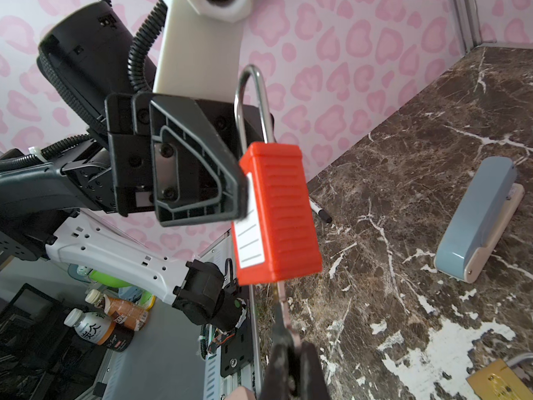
If we want the blue-grey stapler at (478, 219) and the padlock at (275, 211) less likely to touch, which way should the blue-grey stapler at (478, 219) be nudged sideways in the picture, left or right? Answer in JSON.
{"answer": "right"}

Assuming the lens faces north, is the padlock at (275, 211) east or west of the blue-grey stapler at (478, 219)? Answer in JSON.
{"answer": "west"}

